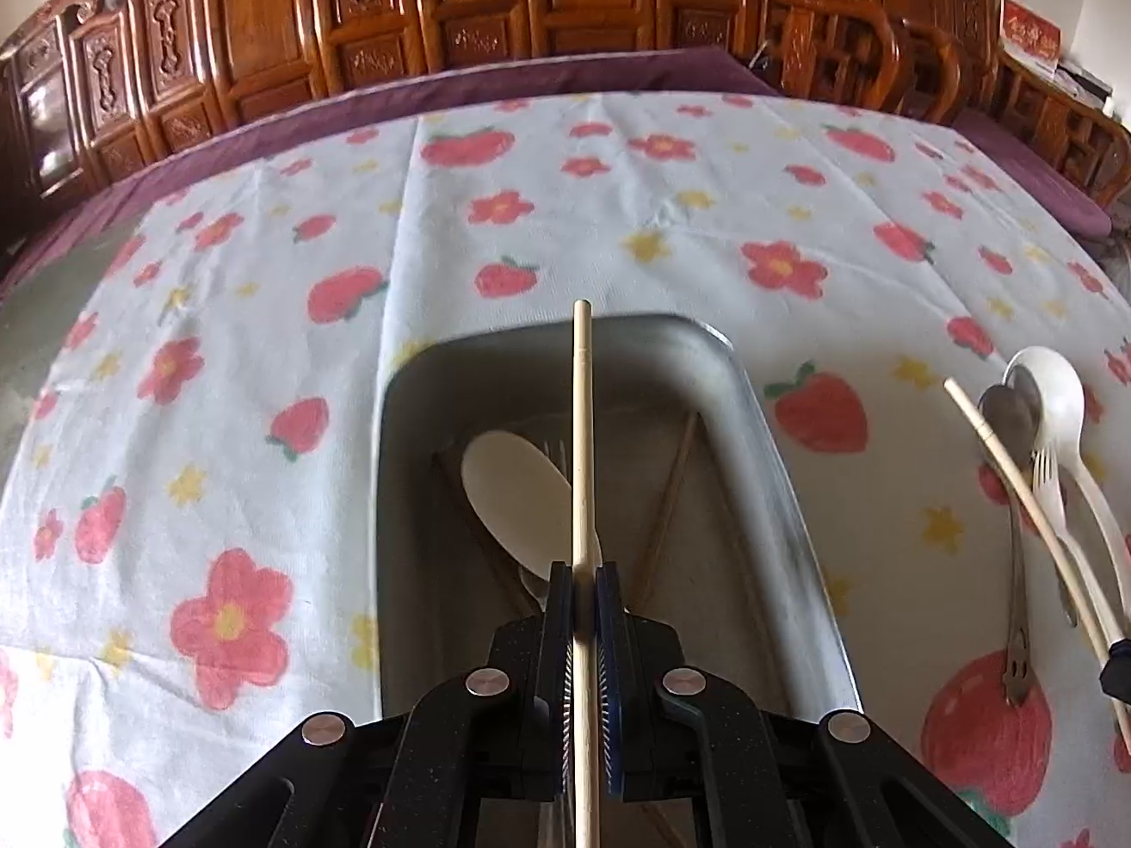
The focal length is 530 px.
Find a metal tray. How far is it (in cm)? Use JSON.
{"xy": [740, 590], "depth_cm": 18.6}
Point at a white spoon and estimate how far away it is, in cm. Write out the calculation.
Position in the image: (516, 488)
Edge pixels: (488, 529), (556, 469)
Apparent size = sqrt((556 - 488)^2 + (529 - 469)^2) = 91 px
Real size: about 3.1 cm
Depth = focal length * real size / apparent size = 530 * 3.1 / 91 = 18.1 cm
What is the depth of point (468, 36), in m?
0.830
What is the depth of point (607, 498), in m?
0.206
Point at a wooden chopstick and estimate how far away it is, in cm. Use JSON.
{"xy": [587, 570], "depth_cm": 11.6}
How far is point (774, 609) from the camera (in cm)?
17.2
